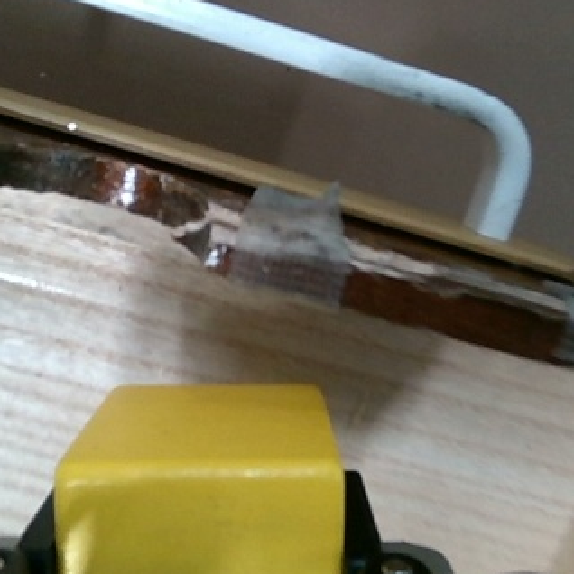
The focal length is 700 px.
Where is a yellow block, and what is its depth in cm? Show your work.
Pixel: (199, 493)
Opposite edges: (58, 535), (342, 535)
Apparent size = 342 - 58 = 284 px
Real size ≈ 4.8 cm
Depth = focal length · real size / apparent size = 700 · 4.8 / 284 = 11.8 cm
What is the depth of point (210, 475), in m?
0.12
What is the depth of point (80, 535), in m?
0.12
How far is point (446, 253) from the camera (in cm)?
13.2
